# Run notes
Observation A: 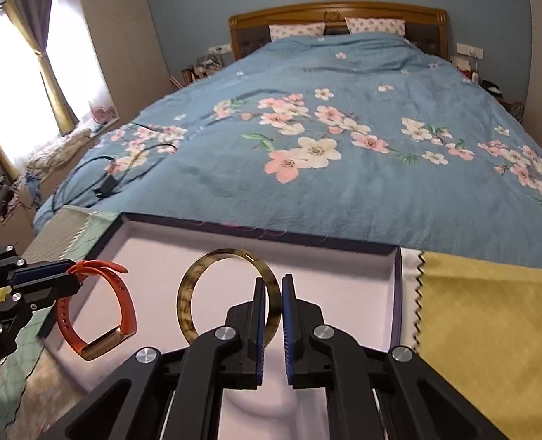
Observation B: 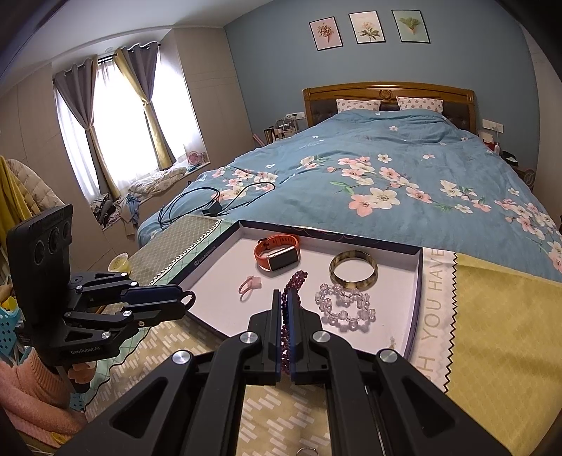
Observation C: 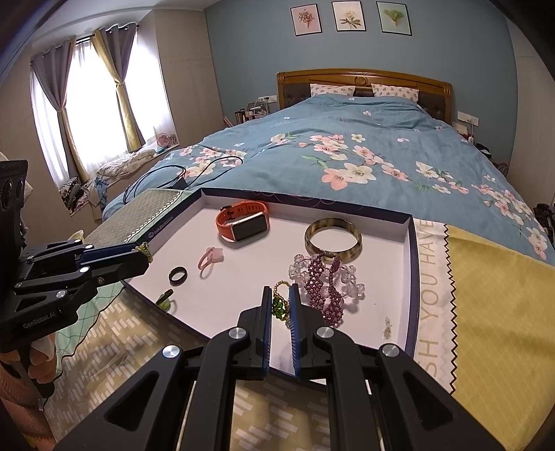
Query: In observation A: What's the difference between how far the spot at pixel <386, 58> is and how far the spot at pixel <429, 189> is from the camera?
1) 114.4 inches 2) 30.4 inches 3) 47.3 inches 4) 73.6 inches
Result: 2)
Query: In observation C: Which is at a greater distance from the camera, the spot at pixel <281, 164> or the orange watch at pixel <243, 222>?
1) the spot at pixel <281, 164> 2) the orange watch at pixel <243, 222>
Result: 1)
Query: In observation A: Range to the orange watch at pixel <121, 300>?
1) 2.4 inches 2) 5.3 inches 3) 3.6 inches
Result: 2)
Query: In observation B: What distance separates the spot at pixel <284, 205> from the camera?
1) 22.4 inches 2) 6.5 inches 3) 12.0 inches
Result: 1)
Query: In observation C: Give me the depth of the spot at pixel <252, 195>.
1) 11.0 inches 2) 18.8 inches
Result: 1)
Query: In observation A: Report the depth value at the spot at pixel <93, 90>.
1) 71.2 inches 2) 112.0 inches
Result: 1)
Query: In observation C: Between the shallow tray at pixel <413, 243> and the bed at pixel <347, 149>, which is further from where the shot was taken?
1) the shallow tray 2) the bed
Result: 2)
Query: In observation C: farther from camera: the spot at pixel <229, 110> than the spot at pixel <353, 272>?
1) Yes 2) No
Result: 1)
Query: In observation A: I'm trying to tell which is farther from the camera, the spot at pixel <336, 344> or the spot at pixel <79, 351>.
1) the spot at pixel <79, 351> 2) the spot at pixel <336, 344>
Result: 1)
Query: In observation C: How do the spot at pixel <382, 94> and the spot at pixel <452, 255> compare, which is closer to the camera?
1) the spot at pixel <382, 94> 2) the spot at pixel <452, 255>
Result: 2)
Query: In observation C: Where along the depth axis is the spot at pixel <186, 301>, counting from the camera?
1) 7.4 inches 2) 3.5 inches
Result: 1)
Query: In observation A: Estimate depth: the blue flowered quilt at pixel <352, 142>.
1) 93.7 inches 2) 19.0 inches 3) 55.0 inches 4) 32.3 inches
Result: 2)
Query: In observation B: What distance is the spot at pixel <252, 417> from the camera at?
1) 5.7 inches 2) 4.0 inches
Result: 1)
